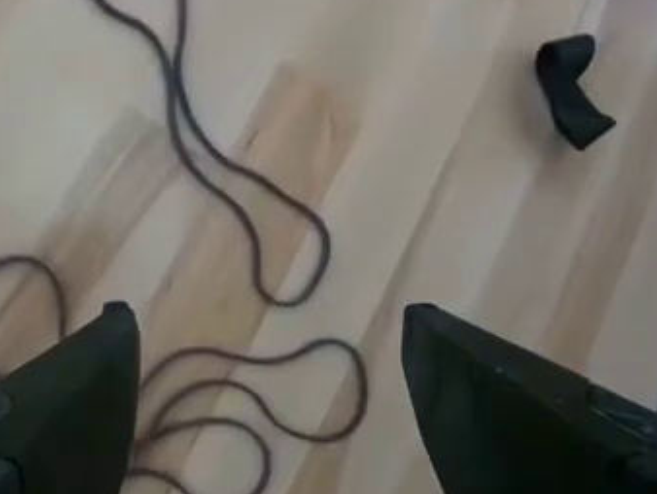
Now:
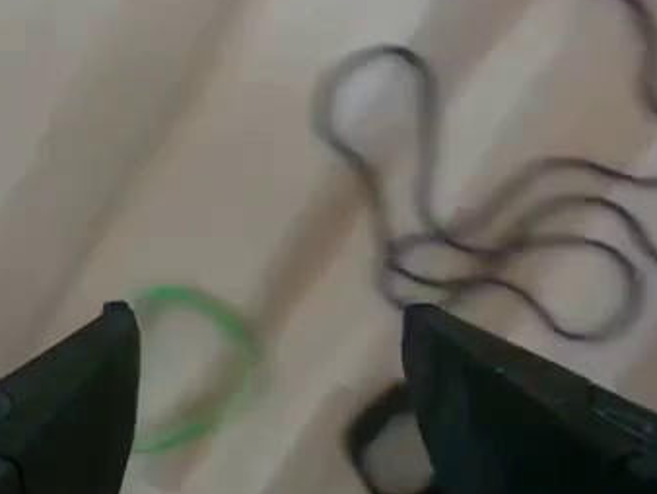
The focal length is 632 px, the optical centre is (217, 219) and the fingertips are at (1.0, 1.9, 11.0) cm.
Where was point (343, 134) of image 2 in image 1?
out of view
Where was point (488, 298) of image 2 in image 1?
[136, 489]
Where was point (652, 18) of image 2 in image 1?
[252, 222]
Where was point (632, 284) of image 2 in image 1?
[264, 454]
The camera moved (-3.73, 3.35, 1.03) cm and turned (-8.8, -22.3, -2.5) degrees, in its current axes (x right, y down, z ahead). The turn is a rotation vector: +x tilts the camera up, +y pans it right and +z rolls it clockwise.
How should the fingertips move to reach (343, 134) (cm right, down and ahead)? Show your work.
Same point in image 1: out of view, so can't triangulate
Estimated depth ≈ 20.5 cm
Right of the camera = (x - centre x) × depth / focal length = (343 - 217) × 20.5 / 632 = 4.1 cm
Down from the camera = (y - centre y) × depth / focal length = (134 - 219) × 20.5 / 632 = -2.8 cm
Offset = (right, down, depth) - fingertips = (4.1, -2.8, 20.5) - (1.0, 1.9, 11.0) = (3.1, -4.7, 9.5) cm
Would the fingertips close on that exact spot? no
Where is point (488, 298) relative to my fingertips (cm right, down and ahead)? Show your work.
Same point in image 1: (136, 489)
Lens distortion: small
Corrected for the turn = (136, 489) rotated by (8.8, 22.3, 2.5) degrees = (375, 386)
Disparity in x = 375 - 488 = -113 px
Pixels from centre = 375 - 217 = 158 px
Depth = (focal length × move right - pixels from centre × move ahead) / disparity = (632 × (-3.73) - 158 × 1.03) / (-113) = (-2357.36 - 162.74) / (-113) = -2520.1 / (-113) = 22.3 cm
Right of the camera = (x - centre x) × depth / focal length = (488 - 217) × 22.3 / 632 = 9.6 cm
Down from the camera = (y - centre y) × depth / focal length = (298 - 219) × 22.3 / 632 = 2.8 cm
Offset = (right, down, depth) - fingertips = (9.6, 2.8, 22.3) - (1.0, 1.9, 11.0) = (8.6, 0.9, 11.3) cm
Would the fingertips close on that exact spot? no
